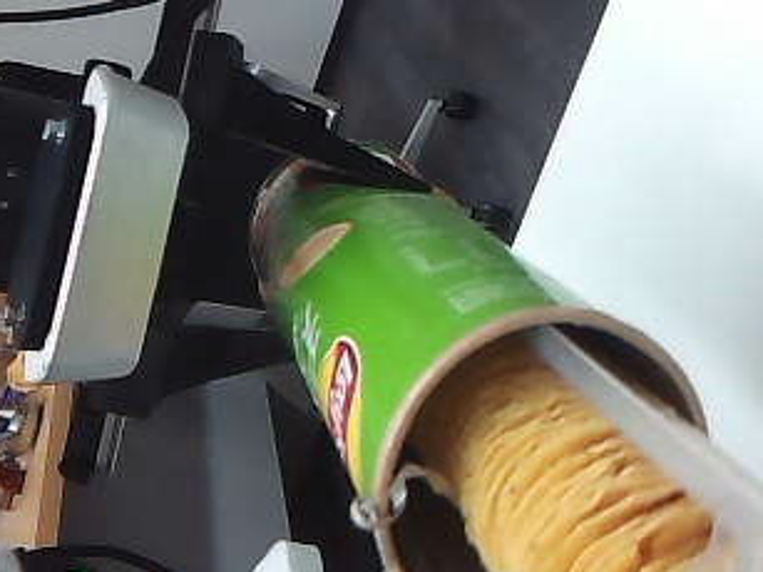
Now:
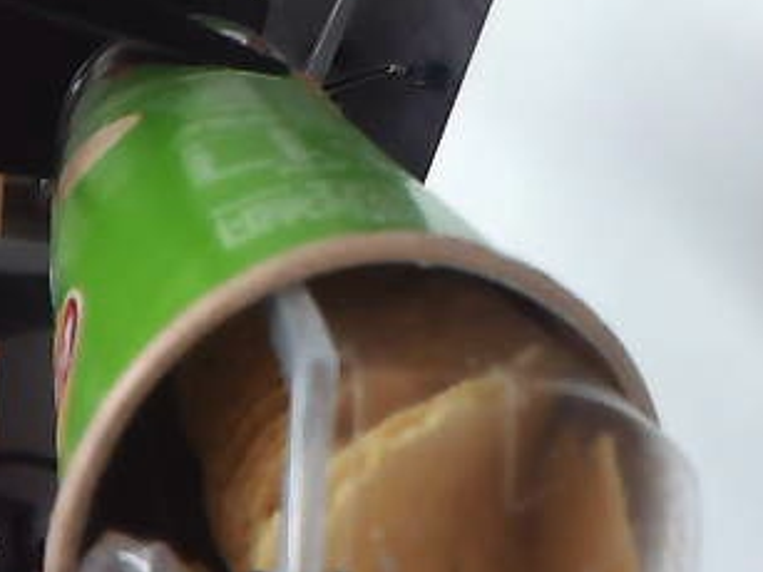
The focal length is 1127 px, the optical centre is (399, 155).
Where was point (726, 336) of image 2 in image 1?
[751, 424]
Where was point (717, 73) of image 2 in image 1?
[743, 201]
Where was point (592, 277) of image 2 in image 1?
hidden
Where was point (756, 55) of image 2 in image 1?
out of view
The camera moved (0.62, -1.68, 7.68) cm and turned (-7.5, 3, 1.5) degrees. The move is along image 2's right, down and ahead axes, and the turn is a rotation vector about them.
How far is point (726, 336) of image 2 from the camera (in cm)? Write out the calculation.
In image 1: (751, 424)
Lens distortion: small
With the camera's turn undone = (751, 424) rotated by (7.5, -3, -1.5) degrees = (685, 261)
Parallax in y = 261 - 336 = -75 px
Pixels from centre = 261 - 155 = 106 px
Depth = (focal length * move down - pixels from centre * move ahead) / parallax = (1127 * (-1.68) - 106 * 7.68) / (-75) = (-1893.36 - 814.08) / (-75) = -2707.44 / (-75) = 36.1 cm
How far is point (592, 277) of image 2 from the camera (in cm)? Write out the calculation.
In image 1: hidden, so can't triangulate
Depth by eye ~ 42.7 cm
